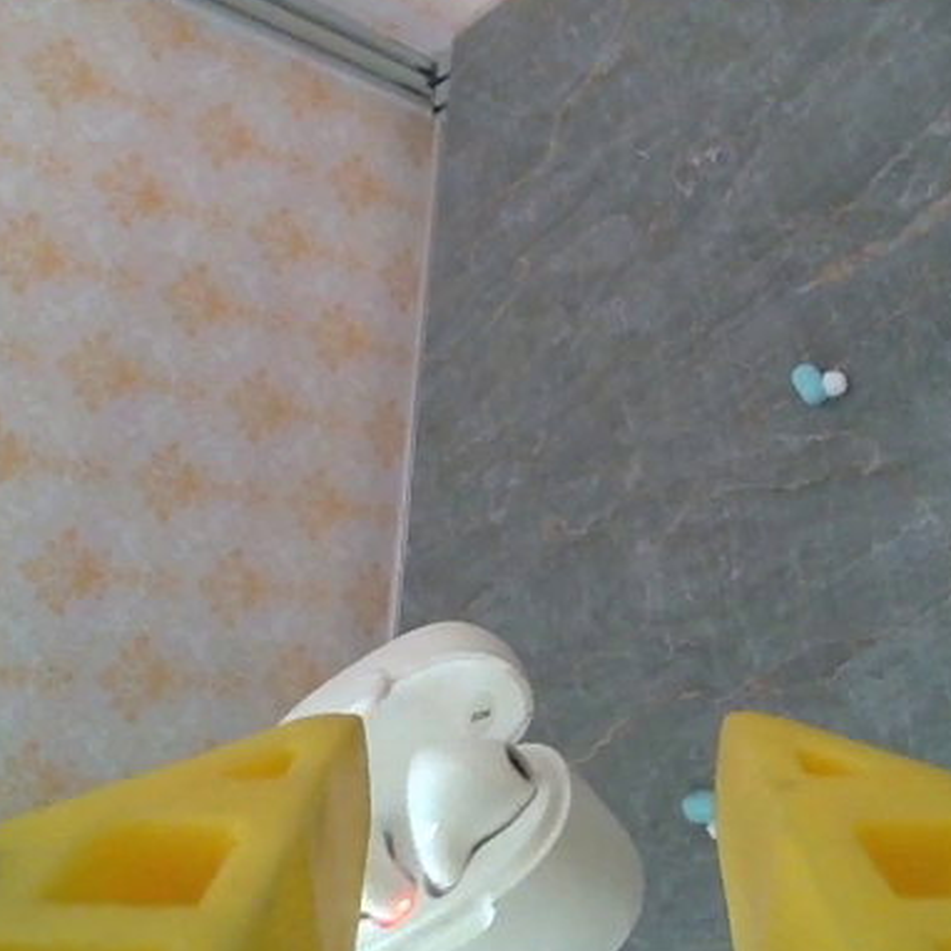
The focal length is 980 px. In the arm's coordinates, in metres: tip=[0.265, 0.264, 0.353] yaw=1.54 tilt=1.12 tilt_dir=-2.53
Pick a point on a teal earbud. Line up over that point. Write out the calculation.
Teal earbud: pixel (810, 387)
Spot straight below the gripper: right of the picture
Gap right in the picture ≈ -0.185 m
Gap up in the picture ≈ 0.166 m
Picture right, in the arm's axes = (cos(yaw), sin(yaw)) = (cos(1.54), sin(1.54)) = (0.031, 1.000)
Picture up, in the arm's axes = (-sin(yaw), cos(yaw)) = (-1.000, 0.031)
Move = gap right · picture right + gap up · picture up = -0.185 · (0.031, 1.000) + 0.166 · (-1.000, 0.031) = (-0.172, -0.180) m
New position = tip + move = (0.265, 0.264) + (-0.172, -0.180) = (0.093, 0.084) m
Length of the move = √((-0.172)² + (-0.180)²) = 0.249 m
Already lined up (within 0.02 m)? 0.249 ≥ 0.02, so no
